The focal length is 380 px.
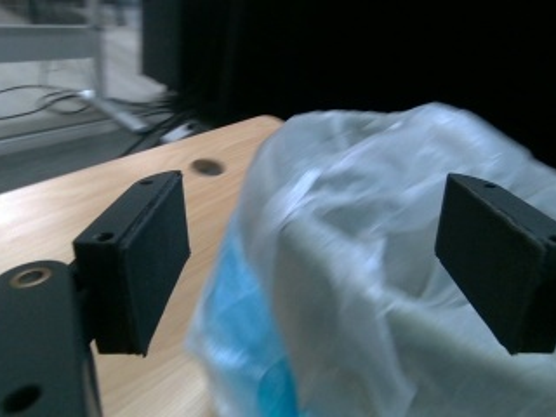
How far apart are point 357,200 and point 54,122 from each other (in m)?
1.981

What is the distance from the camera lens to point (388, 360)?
12.5 centimetres

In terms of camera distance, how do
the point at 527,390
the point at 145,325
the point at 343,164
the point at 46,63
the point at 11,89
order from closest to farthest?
the point at 145,325 → the point at 527,390 → the point at 343,164 → the point at 11,89 → the point at 46,63

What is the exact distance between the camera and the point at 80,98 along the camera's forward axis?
6.558ft

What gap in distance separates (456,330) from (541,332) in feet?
0.163

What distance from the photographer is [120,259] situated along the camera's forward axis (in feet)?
0.237

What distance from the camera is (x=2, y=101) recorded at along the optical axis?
183.7cm

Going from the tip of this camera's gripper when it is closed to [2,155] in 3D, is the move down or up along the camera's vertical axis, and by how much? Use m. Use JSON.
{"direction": "up", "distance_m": 0.205}

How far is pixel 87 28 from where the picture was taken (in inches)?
69.60

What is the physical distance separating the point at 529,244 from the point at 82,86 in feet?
8.092

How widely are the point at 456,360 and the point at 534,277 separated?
0.060 meters

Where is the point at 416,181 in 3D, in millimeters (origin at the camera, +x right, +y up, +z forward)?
(69, 13, 184)

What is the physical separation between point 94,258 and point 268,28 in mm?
1677

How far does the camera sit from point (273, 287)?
0.156m

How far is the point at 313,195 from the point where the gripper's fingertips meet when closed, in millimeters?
54

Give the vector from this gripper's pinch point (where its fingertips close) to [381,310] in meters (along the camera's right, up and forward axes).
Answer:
(0.026, -0.039, 0.019)

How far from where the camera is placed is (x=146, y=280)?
8.2 cm

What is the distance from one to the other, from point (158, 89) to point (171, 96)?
14.8cm

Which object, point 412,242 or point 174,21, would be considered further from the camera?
point 174,21

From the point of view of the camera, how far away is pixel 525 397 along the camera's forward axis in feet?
0.386

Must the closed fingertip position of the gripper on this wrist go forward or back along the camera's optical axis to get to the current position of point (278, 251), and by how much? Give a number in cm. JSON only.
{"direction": "forward", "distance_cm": 4.4}

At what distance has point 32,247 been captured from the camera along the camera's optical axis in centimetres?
37.3

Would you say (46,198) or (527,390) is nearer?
(527,390)

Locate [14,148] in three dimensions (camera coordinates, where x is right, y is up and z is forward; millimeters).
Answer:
(-1081, 246, 1579)

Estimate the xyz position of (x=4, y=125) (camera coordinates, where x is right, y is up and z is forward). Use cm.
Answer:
(-119.3, 36.0, 167.8)

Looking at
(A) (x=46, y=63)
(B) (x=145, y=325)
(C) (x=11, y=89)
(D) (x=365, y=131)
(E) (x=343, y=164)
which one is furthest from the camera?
(A) (x=46, y=63)

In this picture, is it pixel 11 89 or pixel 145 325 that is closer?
pixel 145 325
